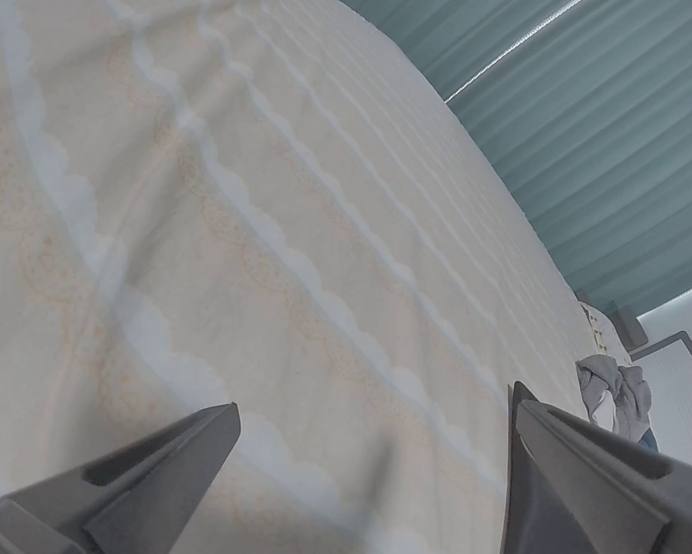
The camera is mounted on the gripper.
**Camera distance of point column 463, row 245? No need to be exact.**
35 centimeters

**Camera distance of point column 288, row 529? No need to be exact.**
9 centimeters

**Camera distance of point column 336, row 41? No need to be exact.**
43 centimeters

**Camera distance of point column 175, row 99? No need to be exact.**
14 centimeters

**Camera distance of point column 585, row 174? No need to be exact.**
121 centimeters

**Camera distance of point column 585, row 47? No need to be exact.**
93 centimeters

